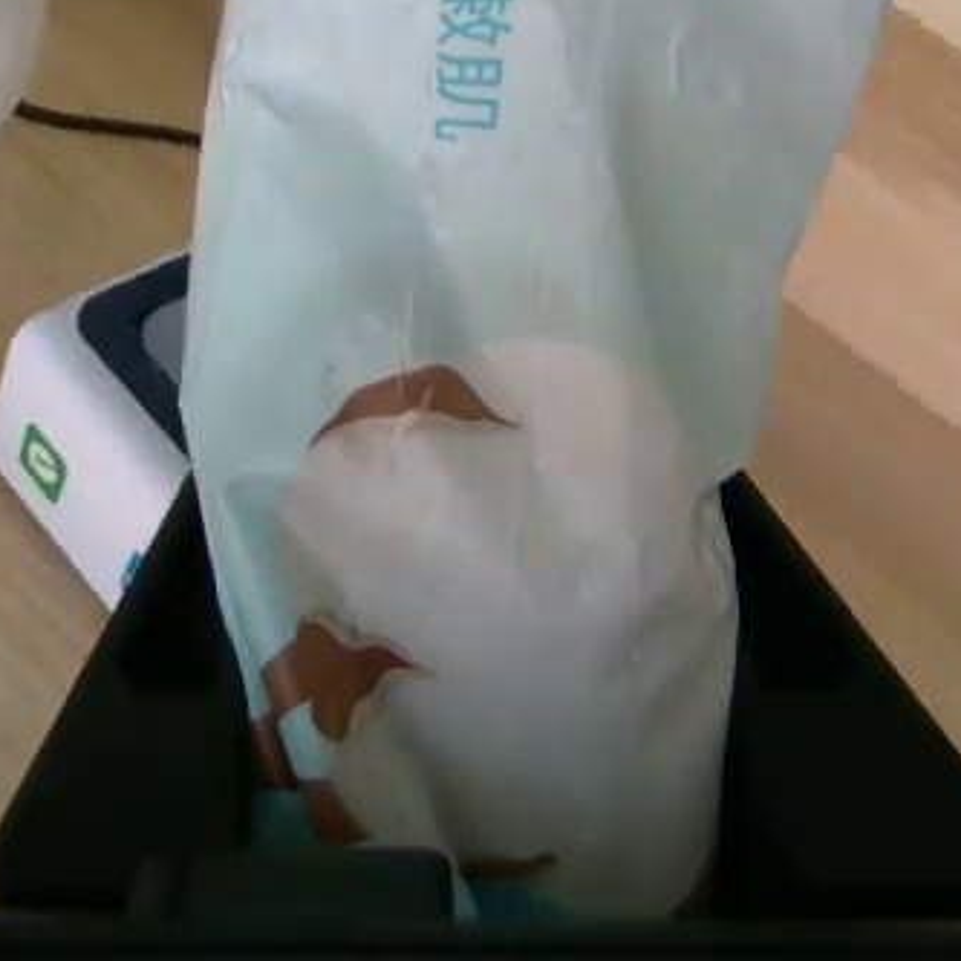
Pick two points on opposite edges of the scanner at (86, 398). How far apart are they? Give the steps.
Real size ~ 7.8 cm
Edges: (86, 295), (86, 581)
Size in the image = 581 - 295 = 286 px
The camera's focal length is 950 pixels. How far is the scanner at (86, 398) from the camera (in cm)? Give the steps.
Depth = focal length * real size / size in the image = 950 * 7.8 / 286 = 25.9 cm
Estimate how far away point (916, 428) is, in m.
0.49
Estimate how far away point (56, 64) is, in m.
0.42
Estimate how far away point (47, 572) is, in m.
0.27
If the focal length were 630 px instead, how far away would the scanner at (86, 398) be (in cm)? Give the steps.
Depth = focal length * real size / size in the image = 630 * 7.8 / 286 = 17.2 cm
